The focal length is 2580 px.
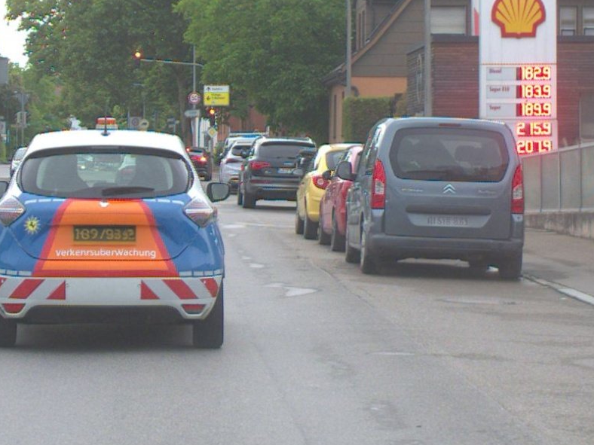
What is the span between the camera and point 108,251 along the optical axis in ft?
56.9

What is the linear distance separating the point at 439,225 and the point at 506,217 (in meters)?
0.76

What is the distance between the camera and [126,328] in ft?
57.3

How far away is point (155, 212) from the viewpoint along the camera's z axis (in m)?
17.5

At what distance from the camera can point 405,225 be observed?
28270 mm

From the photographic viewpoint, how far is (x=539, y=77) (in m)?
57.7

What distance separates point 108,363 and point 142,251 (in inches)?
30.9

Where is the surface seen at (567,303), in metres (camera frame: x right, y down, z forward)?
(2.59, 0.77, 24.94)

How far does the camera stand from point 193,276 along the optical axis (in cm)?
1742

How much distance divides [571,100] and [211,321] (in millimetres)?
40949

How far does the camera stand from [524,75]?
57690 millimetres

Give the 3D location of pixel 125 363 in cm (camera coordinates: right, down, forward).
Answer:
(-115, 94, 1736)

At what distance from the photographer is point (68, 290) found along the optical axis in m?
17.3

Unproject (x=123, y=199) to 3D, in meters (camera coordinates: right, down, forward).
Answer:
(-1.18, -0.15, 17.53)

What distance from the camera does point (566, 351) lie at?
19.2 metres
